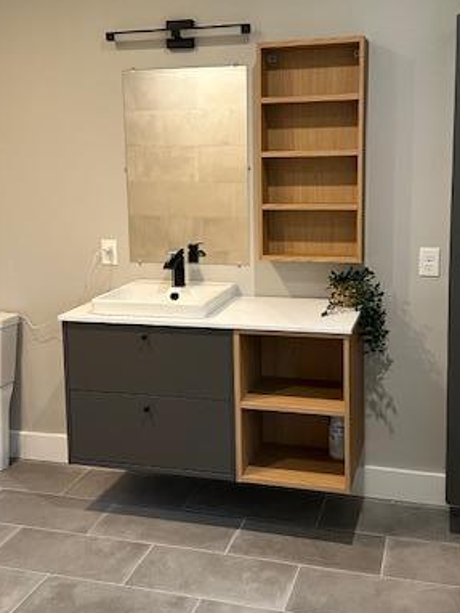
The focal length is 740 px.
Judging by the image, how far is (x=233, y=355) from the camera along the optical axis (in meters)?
2.99

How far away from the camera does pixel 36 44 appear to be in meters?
3.54

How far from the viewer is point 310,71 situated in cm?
319

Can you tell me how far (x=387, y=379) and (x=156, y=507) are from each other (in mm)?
1184

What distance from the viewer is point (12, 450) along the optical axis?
400 cm

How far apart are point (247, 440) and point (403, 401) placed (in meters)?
0.74

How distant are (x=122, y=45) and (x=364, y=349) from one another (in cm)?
181

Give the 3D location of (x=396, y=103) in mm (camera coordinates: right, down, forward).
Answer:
(716, -871, 3115)

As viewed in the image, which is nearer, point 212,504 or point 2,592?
point 2,592

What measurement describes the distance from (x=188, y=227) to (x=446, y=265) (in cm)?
119

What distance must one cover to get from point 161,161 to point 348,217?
929 millimetres

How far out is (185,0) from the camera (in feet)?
10.8

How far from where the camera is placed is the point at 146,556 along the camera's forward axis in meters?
3.02

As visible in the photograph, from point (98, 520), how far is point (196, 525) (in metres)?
0.43

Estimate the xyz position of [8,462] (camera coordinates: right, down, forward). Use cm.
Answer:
(-114, 80, 392)

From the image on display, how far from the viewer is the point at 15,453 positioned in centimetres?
401

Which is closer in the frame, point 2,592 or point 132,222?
point 2,592

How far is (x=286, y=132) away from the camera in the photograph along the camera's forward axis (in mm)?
3270

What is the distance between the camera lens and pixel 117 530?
10.6 ft

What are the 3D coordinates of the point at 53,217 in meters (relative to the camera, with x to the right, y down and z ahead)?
(-0.89, -0.45, 3.71)
